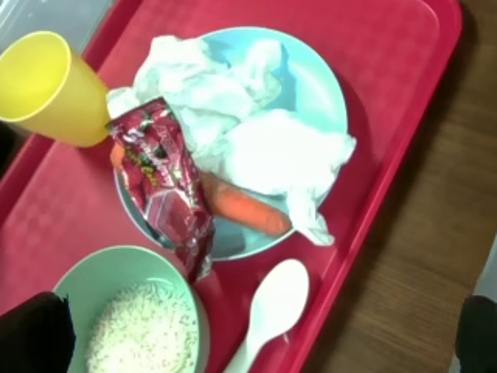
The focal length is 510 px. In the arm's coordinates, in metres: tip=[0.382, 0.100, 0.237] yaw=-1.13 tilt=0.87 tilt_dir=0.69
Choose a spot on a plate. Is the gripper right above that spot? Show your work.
Plate: pixel (312, 97)
Spot straight below the gripper: (371, 341)
Offset right in the image ≈ -0.030 m
Offset up in the image ≈ 0.169 m
Image right, in the arm's axes = (cos(yaw), sin(yaw)) = (cos(-1.13), sin(-1.13)) = (0.427, -0.904)
Image up, in the arm's axes = (-sin(yaw), cos(yaw)) = (0.904, 0.427)
Move = offset right × image right + offset up × image up = -0.030 × (0.427, -0.904) + 0.169 × (0.904, 0.427) = (0.140, 0.099) m
Goal = tip + move = (0.382, 0.100) + (0.140, 0.099) = (0.522, 0.199) m
Distance to move = √(0.140² + 0.099²) = 0.171 m
Lined up (within 0.02 m)? 0.171 ≥ 0.02, so no
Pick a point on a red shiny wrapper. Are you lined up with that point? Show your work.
Red shiny wrapper: pixel (160, 173)
Spot straight below the gripper: (371, 341)
Offset right in the image ≈ -0.134 m
Offset up in the image ≈ 0.109 m
Image right, in the arm's axes = (cos(yaw), sin(yaw)) = (cos(-1.13), sin(-1.13)) = (0.427, -0.904)
Image up, in the arm's axes = (-sin(yaw), cos(yaw)) = (0.904, 0.427)
Move = offset right × image right + offset up × image up = -0.134 × (0.427, -0.904) + 0.109 × (0.904, 0.427) = (0.041, 0.168) m
Goal = tip + move = (0.382, 0.100) + (0.041, 0.168) = (0.423, 0.268) m
Distance to move = √(0.041² + 0.168²) = 0.173 m
Lined up (within 0.02 m)? 0.173 ≥ 0.02, so no
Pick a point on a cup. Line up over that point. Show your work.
Cup: pixel (39, 62)
Spot straight below the gripper: (371, 341)
Offset right in the image ≈ -0.242 m
Offset up in the image ≈ 0.205 m
Image right, in the arm's axes = (cos(yaw), sin(yaw)) = (cos(-1.13), sin(-1.13)) = (0.427, -0.904)
Image up, in the arm's axes = (-sin(yaw), cos(yaw)) = (0.904, 0.427)
Move = offset right × image right + offset up × image up = -0.242 × (0.427, -0.904) + 0.205 × (0.904, 0.427) = (0.082, 0.306) m
Goal = tip + move = (0.382, 0.100) + (0.082, 0.306) = (0.464, 0.406) m
Distance to move = √(0.082² + 0.306²) = 0.317 m
Already lined up (within 0.02 m)? 0.317 ≥ 0.02, so no
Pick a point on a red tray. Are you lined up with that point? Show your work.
Red tray: pixel (375, 13)
Spot straight below the gripper: (371, 341)
Offset right in the image ≈ 0.022 m
Offset up in the image ≈ 0.241 m
Image right, in the arm's axes = (cos(yaw), sin(yaw)) = (cos(-1.13), sin(-1.13)) = (0.427, -0.904)
Image up, in the arm's axes = (-sin(yaw), cos(yaw)) = (0.904, 0.427)
Move = offset right × image right + offset up × image up = 0.022 × (0.427, -0.904) + 0.241 × (0.904, 0.427) = (0.227, 0.083) m
Goal = tip + move = (0.382, 0.100) + (0.227, 0.083) = (0.609, 0.183) m
Distance to move = √(0.227² + 0.083²) = 0.242 m
Lined up (within 0.02 m)? 0.242 ≥ 0.02, so no
